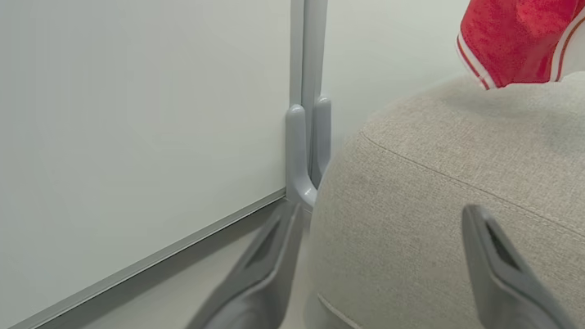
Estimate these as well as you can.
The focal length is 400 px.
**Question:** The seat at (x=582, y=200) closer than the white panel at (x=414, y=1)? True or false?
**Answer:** true

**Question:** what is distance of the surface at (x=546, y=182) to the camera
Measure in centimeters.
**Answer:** 30.3 centimeters

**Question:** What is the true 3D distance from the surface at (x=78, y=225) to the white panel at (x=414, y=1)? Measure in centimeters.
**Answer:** 73.0 centimeters

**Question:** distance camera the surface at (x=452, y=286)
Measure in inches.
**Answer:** 12.8 inches

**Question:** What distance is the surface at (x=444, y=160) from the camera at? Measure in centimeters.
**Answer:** 35.1 centimeters

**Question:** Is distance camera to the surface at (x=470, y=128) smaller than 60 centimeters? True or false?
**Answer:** true

